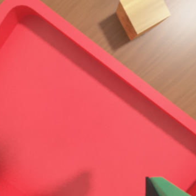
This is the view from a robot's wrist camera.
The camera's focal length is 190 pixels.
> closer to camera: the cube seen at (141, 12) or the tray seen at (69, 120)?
The cube
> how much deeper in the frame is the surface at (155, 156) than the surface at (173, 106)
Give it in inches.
0.9 inches
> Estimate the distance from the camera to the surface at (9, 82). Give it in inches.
5.3 inches
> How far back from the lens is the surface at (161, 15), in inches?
4.5 inches
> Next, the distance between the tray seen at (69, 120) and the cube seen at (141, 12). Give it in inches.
3.3 inches
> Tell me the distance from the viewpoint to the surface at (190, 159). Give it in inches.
5.7 inches
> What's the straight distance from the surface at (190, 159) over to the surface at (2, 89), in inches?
5.7 inches
